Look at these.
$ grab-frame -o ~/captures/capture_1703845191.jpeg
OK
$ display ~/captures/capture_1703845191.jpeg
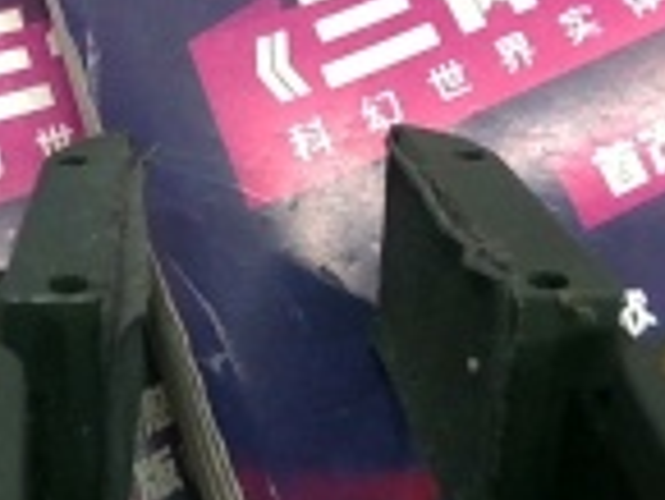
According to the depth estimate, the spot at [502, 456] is 76 millimeters from the camera.
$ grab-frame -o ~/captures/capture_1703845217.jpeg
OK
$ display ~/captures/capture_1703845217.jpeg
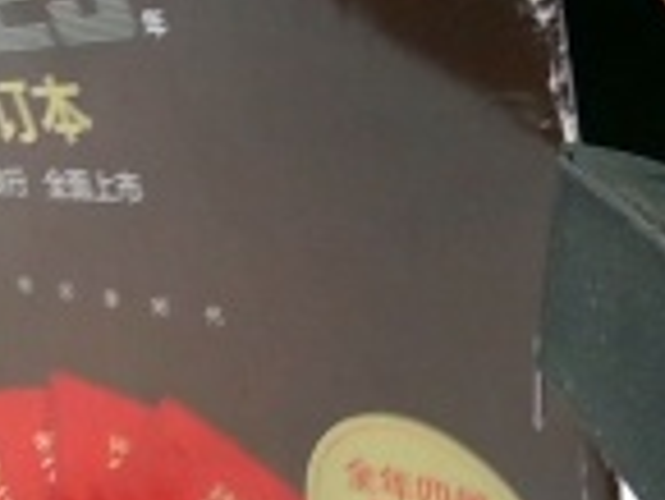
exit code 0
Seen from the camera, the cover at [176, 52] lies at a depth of 153 millimeters.
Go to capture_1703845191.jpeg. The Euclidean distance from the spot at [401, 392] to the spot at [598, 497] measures 24 millimeters.
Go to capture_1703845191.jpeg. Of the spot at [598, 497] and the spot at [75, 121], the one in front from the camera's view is the spot at [598, 497].
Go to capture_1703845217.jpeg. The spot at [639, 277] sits 89 millimeters from the camera.
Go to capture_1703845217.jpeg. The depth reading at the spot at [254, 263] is 163 millimeters.
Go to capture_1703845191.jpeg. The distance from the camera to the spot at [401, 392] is 95 millimeters.
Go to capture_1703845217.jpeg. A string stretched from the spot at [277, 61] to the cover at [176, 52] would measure 19 millimeters.
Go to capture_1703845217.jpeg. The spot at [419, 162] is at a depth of 140 millimeters.
